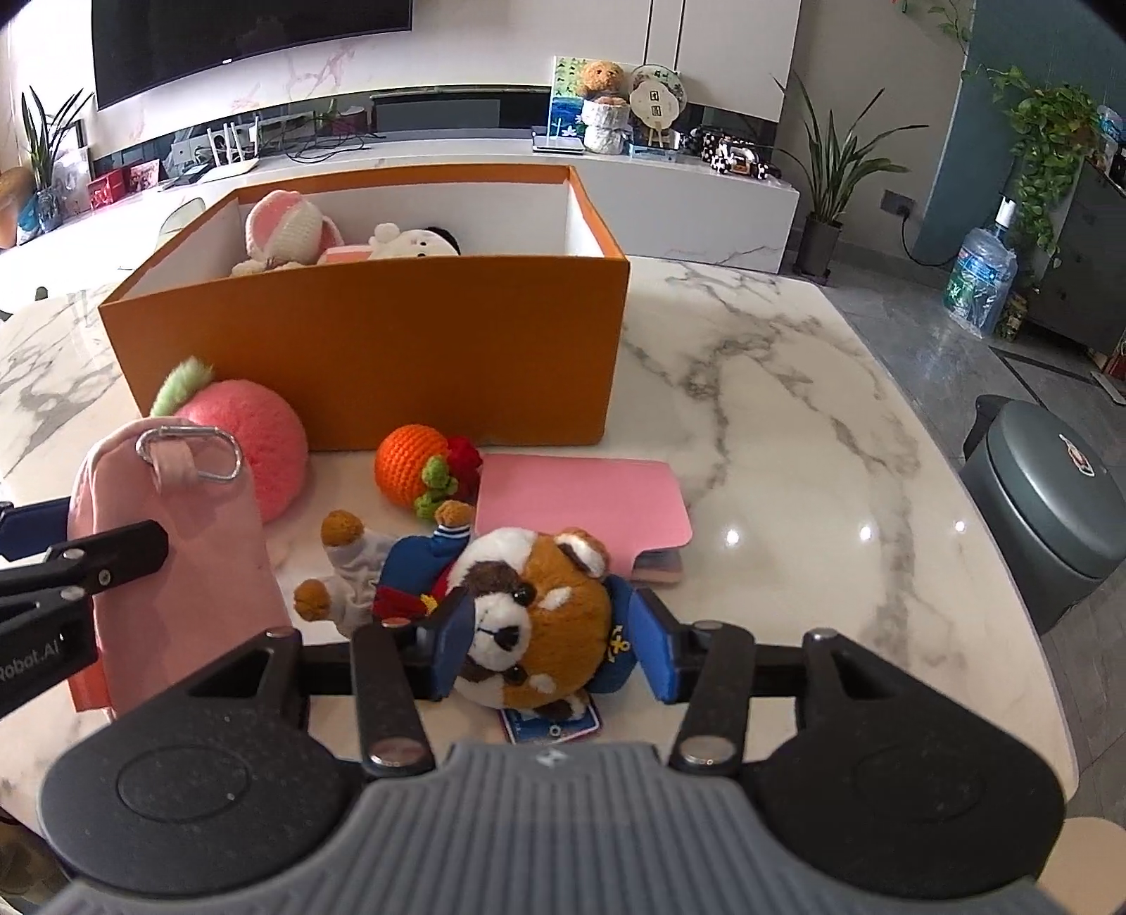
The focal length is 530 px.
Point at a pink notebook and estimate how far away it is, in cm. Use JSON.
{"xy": [585, 507], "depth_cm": 24.9}
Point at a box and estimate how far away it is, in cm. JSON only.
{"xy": [367, 352], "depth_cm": 24.6}
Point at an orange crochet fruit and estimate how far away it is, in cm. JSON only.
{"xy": [416, 465], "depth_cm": 24.2}
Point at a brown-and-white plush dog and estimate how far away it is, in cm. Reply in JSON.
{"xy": [542, 620], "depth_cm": 17.1}
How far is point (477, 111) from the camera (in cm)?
136.1
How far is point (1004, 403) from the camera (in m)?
0.462
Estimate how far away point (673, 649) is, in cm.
10.0
